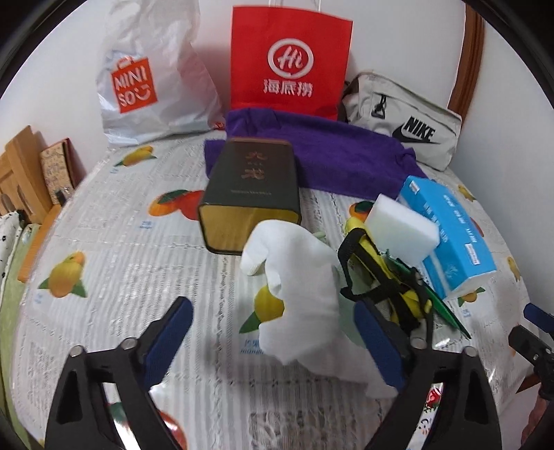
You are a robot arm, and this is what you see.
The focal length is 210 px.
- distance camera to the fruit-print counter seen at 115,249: 189 mm
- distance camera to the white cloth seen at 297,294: 118 mm
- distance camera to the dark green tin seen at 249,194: 163 mm
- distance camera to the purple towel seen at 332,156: 338 mm
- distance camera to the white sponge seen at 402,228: 186 mm
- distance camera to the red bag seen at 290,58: 288 mm
